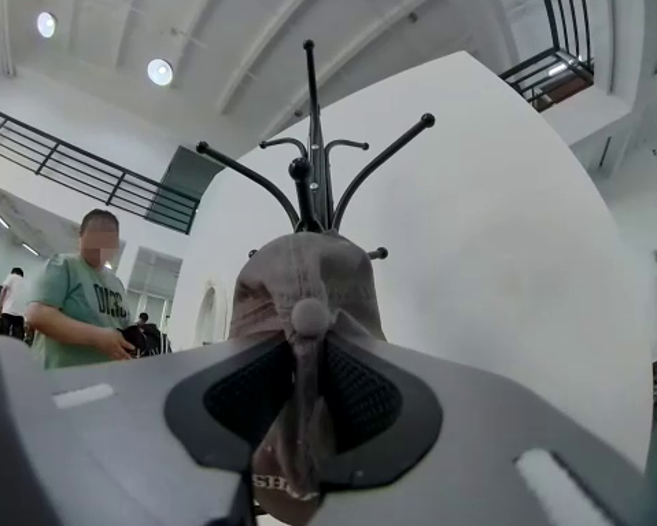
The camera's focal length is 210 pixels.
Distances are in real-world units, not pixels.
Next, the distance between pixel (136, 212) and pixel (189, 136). About 8.4 ft
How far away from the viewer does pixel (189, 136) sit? About 12.9 ft
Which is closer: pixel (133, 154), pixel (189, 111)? Pixel (133, 154)
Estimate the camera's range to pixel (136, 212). About 9.2 ft
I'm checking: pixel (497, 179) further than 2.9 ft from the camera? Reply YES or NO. NO
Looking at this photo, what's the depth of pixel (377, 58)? About 10.2 ft
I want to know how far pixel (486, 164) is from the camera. About 1.2 ft
